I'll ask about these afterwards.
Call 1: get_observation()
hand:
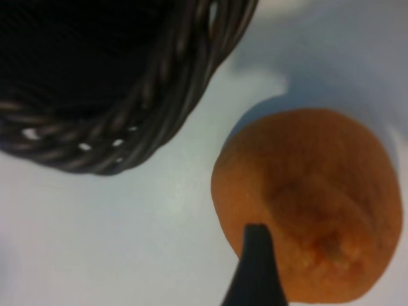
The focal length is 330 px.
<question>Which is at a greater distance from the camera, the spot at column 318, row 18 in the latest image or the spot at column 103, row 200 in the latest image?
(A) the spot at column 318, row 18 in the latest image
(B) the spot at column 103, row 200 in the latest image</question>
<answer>B</answer>
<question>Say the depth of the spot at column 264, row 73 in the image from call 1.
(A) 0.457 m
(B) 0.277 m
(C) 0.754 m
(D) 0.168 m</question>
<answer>D</answer>
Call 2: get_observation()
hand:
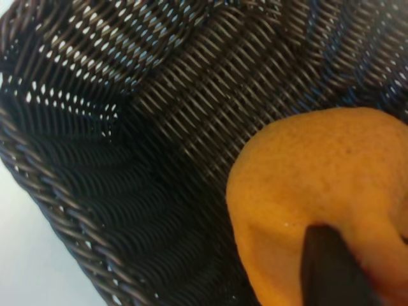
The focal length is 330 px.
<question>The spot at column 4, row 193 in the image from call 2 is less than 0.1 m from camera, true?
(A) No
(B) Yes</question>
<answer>A</answer>
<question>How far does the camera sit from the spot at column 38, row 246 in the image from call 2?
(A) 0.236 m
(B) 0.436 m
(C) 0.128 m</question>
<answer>A</answer>
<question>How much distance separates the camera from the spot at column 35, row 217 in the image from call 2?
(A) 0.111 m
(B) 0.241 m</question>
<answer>B</answer>
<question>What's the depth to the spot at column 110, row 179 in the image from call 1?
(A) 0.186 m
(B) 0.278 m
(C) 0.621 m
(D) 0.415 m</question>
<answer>A</answer>
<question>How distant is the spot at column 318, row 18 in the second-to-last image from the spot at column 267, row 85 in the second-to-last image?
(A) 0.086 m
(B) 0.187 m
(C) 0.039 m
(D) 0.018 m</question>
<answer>C</answer>
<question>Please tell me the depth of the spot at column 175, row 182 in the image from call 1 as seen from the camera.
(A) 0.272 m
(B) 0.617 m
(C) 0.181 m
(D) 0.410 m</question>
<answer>C</answer>
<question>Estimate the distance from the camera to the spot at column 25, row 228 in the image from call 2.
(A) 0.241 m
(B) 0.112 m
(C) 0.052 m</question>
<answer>A</answer>
